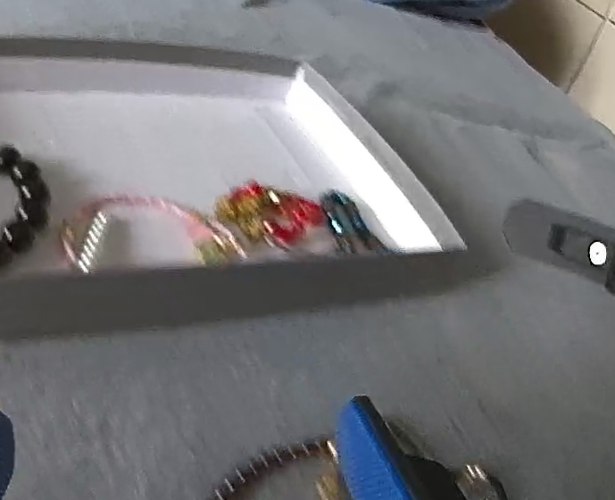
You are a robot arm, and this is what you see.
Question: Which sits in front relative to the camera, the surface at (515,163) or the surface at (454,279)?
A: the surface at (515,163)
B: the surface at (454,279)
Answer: B: the surface at (454,279)

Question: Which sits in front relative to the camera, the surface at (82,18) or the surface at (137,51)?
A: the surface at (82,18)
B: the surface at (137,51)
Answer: B: the surface at (137,51)

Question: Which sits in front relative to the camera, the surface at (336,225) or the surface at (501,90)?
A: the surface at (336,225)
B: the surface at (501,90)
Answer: A: the surface at (336,225)

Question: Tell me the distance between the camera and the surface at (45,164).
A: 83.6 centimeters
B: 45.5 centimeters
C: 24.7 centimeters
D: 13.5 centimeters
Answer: C: 24.7 centimeters

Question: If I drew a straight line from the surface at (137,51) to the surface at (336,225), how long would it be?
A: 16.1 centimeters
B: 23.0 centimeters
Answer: A: 16.1 centimeters

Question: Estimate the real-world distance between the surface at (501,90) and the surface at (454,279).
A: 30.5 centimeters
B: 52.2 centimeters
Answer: B: 52.2 centimeters

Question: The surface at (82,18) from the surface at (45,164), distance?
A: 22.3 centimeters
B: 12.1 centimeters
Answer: A: 22.3 centimeters

